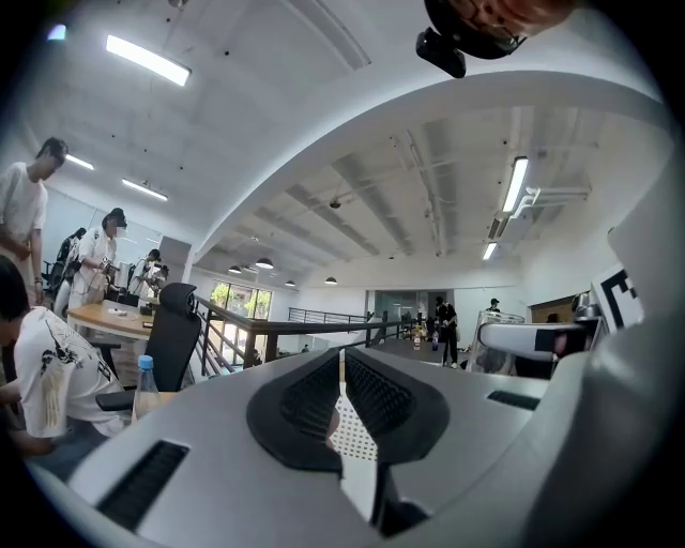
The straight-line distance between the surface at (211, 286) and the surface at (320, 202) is 5.64 meters.
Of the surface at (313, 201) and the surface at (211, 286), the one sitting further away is the surface at (211, 286).
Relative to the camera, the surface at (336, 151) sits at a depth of 0.95 meters.
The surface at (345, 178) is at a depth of 2.81 meters.
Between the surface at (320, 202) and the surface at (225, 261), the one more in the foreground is the surface at (320, 202).
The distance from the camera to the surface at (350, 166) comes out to 2.70 meters.
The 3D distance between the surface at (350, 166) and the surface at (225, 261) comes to 6.34 meters.
